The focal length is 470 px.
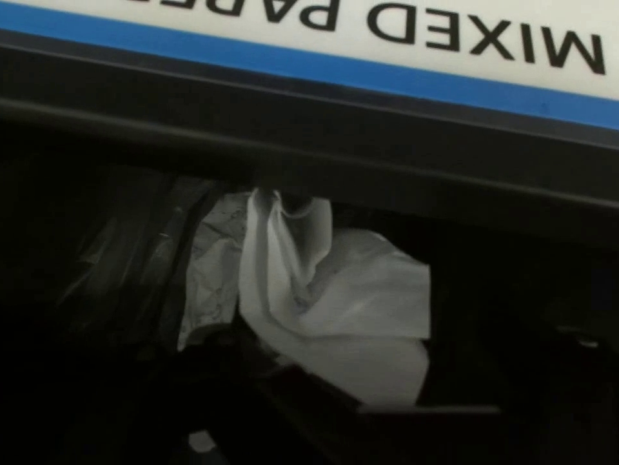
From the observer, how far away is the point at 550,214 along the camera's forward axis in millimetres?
125

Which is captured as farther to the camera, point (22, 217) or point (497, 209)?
point (22, 217)

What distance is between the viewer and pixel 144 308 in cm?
46.1

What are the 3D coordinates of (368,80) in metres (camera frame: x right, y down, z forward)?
(0.016, -0.042, 0.132)

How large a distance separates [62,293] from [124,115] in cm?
29.7

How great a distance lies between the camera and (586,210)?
12.3 centimetres

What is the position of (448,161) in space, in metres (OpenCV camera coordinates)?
(0.035, -0.018, 0.123)

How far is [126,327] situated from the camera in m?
0.45

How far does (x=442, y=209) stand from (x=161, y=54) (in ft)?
0.29

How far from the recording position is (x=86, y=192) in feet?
1.12

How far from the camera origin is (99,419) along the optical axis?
8.7cm

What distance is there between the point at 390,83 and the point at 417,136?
0.02 m

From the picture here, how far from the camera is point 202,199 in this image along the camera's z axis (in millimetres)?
519

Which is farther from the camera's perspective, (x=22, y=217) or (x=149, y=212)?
(x=149, y=212)

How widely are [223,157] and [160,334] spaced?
1.281 feet

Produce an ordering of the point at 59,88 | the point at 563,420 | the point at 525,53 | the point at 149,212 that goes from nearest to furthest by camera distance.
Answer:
1. the point at 563,420
2. the point at 59,88
3. the point at 525,53
4. the point at 149,212

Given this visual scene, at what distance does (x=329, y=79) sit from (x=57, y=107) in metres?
0.07

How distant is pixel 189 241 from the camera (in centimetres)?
49.8

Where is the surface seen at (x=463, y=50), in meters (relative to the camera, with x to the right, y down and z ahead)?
(0.045, -0.053, 0.142)

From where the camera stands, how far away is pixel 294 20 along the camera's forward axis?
0.459 feet

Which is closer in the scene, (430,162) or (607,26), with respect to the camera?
(430,162)

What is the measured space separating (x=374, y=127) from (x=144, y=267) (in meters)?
0.38

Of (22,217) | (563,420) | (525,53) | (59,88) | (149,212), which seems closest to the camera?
(563,420)
